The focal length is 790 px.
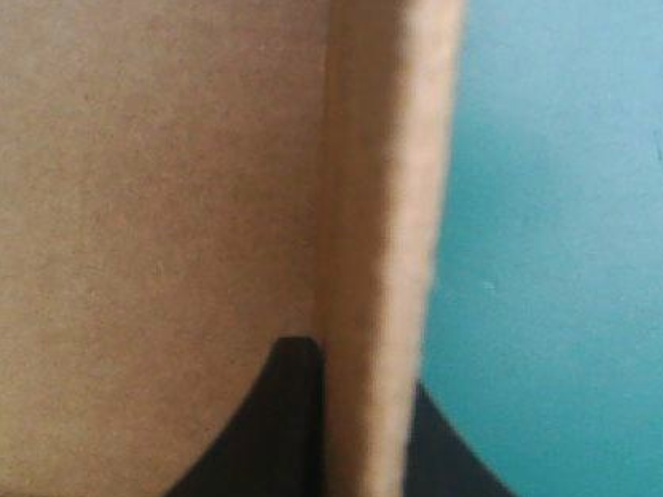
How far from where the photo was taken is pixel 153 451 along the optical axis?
0.194 m

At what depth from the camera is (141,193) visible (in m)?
0.178

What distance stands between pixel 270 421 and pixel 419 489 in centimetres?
2.1

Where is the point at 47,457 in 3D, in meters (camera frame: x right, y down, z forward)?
(-0.069, 0.050, 0.195)

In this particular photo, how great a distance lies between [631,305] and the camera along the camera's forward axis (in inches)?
7.24

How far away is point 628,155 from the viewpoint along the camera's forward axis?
0.571 ft

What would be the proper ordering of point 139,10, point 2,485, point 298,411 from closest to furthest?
point 298,411
point 139,10
point 2,485

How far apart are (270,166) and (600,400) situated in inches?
3.76

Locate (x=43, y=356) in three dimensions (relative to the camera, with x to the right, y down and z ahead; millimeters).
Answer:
(-68, 25, 189)

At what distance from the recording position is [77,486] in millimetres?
197

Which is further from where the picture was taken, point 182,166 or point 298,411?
point 182,166

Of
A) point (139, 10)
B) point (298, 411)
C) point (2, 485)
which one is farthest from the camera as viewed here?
point (2, 485)

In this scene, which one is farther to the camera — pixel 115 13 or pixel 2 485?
pixel 2 485

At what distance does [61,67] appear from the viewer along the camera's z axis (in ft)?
0.558

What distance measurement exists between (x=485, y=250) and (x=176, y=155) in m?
0.074

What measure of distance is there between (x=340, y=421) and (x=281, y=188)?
0.279ft

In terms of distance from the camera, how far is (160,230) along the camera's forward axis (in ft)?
0.590

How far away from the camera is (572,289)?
7.22 inches

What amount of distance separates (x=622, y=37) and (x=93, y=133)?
11.7 cm

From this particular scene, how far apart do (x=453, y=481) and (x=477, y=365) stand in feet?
0.359

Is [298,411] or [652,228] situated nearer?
[298,411]

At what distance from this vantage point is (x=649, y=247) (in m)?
0.180

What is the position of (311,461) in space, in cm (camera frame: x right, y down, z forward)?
(-0.2, 2.5, 9.6)
